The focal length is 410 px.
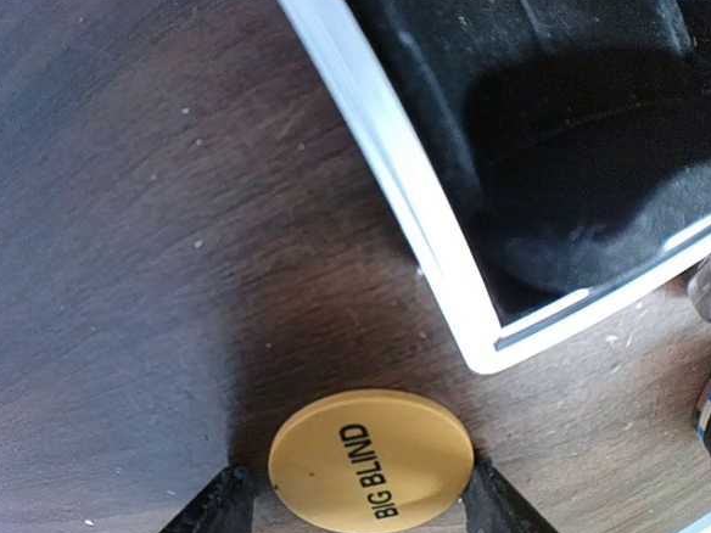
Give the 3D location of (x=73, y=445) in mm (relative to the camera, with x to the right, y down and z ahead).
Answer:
(-80, 51, 90)

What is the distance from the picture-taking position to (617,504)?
0.10 metres

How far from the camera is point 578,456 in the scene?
0.301 ft

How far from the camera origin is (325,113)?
6.5cm

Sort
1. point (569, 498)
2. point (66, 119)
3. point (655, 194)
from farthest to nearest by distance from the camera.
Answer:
1. point (569, 498)
2. point (66, 119)
3. point (655, 194)

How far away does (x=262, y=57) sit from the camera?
61mm

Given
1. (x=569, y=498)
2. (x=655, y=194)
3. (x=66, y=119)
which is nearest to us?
(x=655, y=194)

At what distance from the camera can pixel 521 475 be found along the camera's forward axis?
0.09 m

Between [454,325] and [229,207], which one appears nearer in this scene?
[454,325]

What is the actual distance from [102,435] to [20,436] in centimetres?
3.8

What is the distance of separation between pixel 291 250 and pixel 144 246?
0.03 meters

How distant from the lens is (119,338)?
0.256 feet

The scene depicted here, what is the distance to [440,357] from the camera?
80 millimetres

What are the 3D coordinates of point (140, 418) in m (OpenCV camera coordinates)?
(-0.052, 0.036, 0.085)

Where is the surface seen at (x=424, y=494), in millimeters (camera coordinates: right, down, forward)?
(17, 56, 88)

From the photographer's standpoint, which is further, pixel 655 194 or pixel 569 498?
pixel 569 498

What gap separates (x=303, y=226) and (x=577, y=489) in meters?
0.11

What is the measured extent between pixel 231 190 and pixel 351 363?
0.04m

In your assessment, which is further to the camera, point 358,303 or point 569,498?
point 569,498

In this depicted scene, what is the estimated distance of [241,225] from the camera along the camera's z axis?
71 millimetres

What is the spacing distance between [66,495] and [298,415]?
0.318 feet

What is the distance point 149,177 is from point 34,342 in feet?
0.18

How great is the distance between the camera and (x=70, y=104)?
2.43 inches
